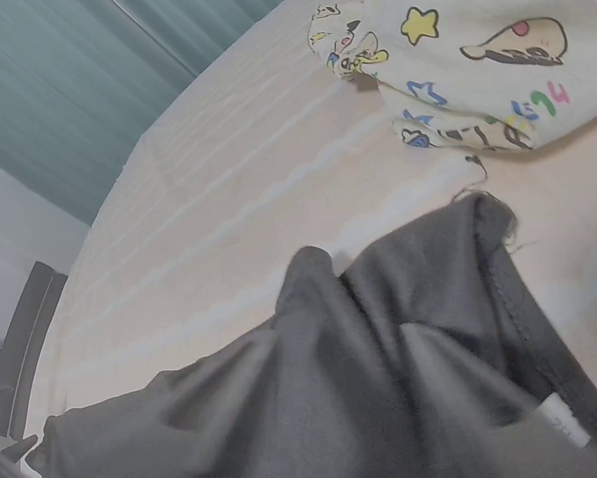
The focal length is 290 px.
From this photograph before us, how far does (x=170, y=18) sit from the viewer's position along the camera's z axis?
3.621 feet

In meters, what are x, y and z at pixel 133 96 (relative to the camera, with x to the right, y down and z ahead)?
(-0.998, -0.783, 1.440)

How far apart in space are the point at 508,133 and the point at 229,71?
70.5 centimetres

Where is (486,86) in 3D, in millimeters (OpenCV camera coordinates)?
(75, -59, 89)

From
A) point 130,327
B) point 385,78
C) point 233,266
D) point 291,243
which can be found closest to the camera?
point 385,78

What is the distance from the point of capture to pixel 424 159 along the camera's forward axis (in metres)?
0.139

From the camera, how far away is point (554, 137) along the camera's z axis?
3.11 inches

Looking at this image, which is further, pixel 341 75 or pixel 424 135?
pixel 341 75

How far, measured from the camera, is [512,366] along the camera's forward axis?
0.077 metres

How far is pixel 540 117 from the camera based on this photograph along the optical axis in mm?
76

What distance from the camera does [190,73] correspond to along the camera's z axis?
1352mm

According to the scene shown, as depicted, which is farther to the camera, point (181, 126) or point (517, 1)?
point (181, 126)

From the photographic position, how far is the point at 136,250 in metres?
0.395

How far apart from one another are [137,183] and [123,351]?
487mm

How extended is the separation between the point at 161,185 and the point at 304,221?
0.375 meters

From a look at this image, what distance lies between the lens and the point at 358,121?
19.2cm

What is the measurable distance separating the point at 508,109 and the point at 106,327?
0.458m

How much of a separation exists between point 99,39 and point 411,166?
1800 millimetres

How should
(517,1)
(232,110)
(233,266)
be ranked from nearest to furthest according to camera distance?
(517,1), (233,266), (232,110)

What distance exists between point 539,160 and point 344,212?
0.104 m

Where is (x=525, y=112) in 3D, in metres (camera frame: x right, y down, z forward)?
(0.082, -0.043, 0.077)

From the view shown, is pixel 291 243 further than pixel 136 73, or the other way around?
pixel 136 73

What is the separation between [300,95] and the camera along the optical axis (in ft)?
0.913
